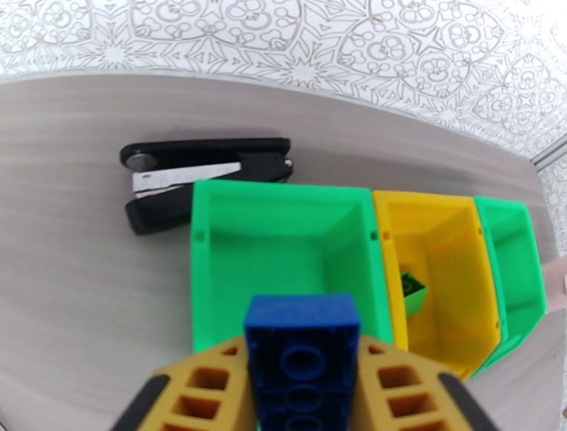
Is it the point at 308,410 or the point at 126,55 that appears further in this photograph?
the point at 126,55

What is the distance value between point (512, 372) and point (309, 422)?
40.6cm

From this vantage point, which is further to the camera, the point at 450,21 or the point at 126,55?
the point at 126,55

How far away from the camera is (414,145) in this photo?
0.36 meters

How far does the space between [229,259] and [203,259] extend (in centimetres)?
8.0

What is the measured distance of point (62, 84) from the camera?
238 mm

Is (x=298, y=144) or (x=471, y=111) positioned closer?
(x=298, y=144)

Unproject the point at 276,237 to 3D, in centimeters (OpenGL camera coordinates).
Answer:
(-1.7, -2.6, -24.9)

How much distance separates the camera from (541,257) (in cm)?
38.4

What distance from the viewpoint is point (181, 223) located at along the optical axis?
8.77 inches

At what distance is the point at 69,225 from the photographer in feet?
0.65

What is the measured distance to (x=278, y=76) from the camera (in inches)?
13.50

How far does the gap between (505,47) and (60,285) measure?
1.836ft

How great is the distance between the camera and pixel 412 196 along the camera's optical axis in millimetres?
216

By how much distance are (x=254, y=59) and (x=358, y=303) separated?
0.929 feet

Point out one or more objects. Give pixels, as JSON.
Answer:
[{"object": "blue lego", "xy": [300, 355]}]

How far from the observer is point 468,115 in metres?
0.41

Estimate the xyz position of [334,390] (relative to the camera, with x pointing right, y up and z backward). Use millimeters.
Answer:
(10, -49, -67)
